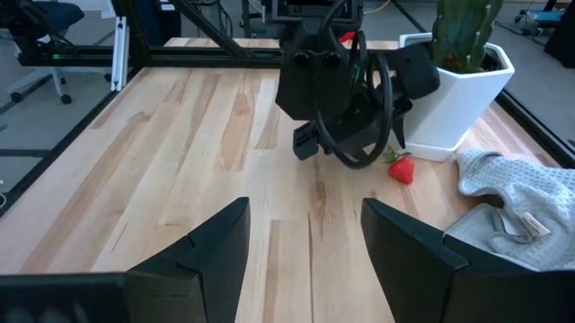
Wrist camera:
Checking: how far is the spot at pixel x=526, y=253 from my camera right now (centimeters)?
28.0

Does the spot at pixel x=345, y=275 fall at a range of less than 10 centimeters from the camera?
No.

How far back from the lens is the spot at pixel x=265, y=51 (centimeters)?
66.4

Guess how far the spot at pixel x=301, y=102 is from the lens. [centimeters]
24.7

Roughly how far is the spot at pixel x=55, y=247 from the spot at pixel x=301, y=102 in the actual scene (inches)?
11.9

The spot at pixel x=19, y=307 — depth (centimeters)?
3.4

